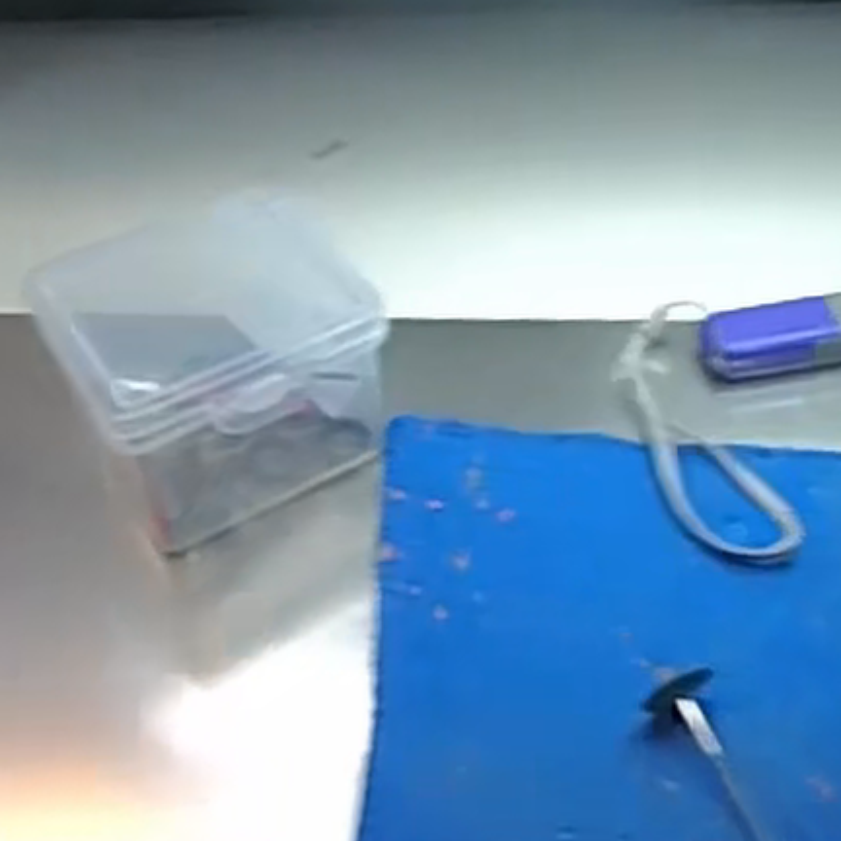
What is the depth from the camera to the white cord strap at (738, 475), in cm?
44.8
